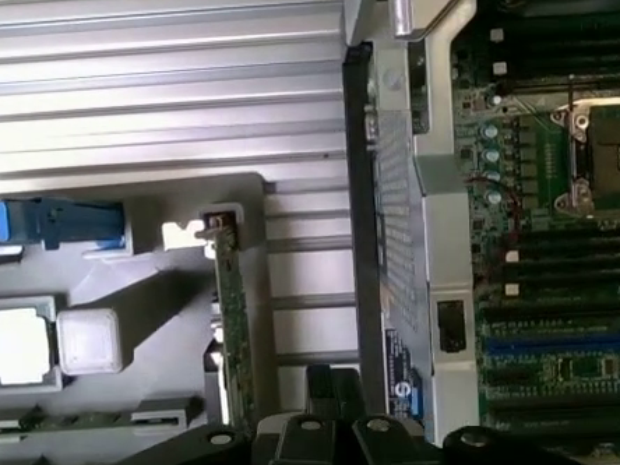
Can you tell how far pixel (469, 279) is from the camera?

0.205 metres.

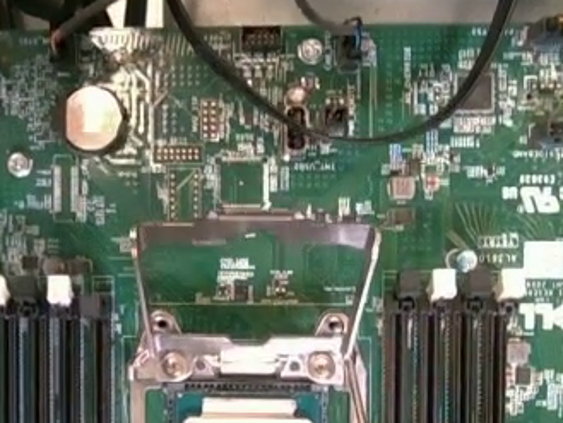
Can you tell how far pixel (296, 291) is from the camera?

0.219 metres.

